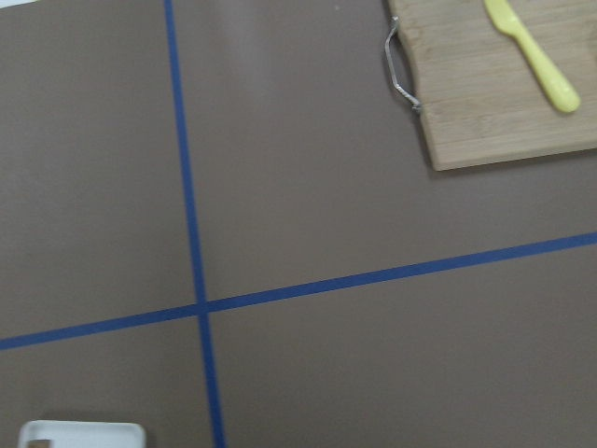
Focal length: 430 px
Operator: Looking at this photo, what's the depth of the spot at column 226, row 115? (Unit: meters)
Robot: 0.450 meters
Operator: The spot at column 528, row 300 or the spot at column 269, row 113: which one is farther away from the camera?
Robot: the spot at column 269, row 113
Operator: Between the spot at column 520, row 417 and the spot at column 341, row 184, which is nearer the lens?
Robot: the spot at column 520, row 417
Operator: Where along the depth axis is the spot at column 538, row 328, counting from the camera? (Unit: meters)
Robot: 0.363 meters
